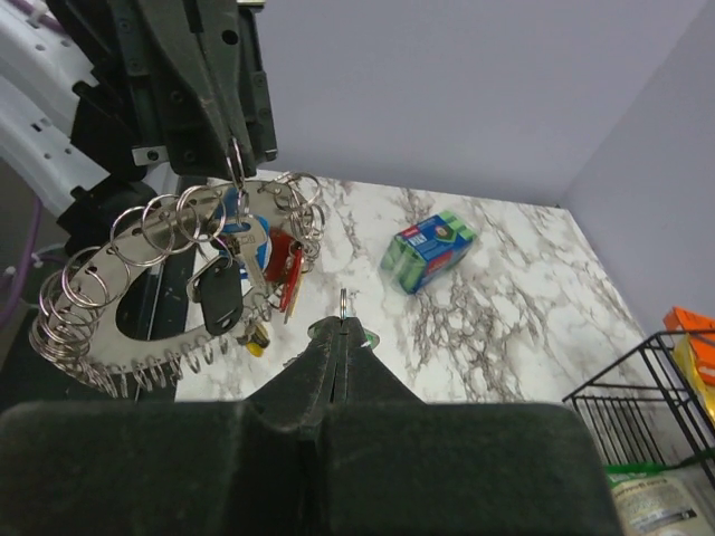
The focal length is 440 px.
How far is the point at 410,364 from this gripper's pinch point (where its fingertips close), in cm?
42.8

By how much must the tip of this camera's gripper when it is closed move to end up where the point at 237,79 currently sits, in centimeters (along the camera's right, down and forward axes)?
(-5.1, -10.9, 5.4)

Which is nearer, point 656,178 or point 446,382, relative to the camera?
point 446,382

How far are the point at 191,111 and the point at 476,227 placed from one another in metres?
0.637

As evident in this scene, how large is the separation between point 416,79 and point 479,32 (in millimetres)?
113

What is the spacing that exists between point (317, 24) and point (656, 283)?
2.176 ft

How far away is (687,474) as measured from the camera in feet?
1.503

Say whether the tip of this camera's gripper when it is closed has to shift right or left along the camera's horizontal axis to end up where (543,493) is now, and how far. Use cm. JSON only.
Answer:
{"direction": "right", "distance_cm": 1.8}

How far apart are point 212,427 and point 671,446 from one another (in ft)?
2.396

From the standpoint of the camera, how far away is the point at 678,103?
2.265ft

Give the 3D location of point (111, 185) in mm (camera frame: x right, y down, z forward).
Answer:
(-237, -80, 414)

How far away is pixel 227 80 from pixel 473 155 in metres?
0.691

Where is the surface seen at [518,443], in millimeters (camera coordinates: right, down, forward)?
(11, 13, 32)

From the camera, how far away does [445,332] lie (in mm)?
608

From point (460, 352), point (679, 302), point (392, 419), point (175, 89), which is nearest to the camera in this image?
point (392, 419)

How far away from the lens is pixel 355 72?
0.670 meters

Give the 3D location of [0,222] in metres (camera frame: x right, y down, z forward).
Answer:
(-0.446, -0.059, 0.537)

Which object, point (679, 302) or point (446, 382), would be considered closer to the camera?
point (446, 382)

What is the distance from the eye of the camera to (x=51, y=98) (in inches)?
12.85

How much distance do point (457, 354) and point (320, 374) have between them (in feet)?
1.712

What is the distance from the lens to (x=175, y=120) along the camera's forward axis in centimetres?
22.2

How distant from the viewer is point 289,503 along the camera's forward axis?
0.056 meters

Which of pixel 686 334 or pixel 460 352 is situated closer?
pixel 686 334

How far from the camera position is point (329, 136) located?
75.1cm

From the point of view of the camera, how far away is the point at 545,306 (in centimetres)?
69.7

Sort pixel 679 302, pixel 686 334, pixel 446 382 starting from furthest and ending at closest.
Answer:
pixel 679 302 → pixel 446 382 → pixel 686 334

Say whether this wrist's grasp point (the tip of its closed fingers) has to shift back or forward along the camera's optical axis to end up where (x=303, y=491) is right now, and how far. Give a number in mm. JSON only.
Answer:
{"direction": "back", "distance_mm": 92}
